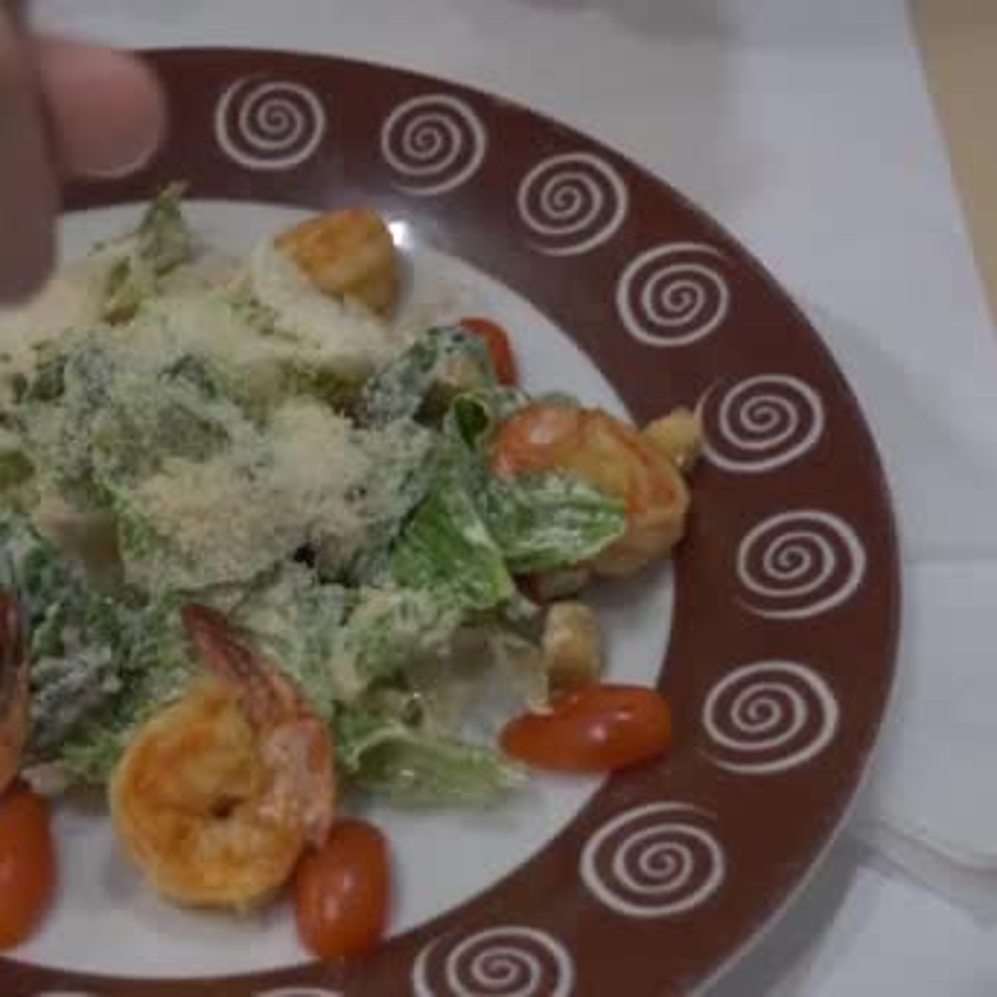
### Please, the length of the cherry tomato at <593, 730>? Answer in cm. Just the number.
3.4

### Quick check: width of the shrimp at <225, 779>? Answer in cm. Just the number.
4.3

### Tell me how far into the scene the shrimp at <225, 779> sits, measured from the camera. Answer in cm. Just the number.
58.7

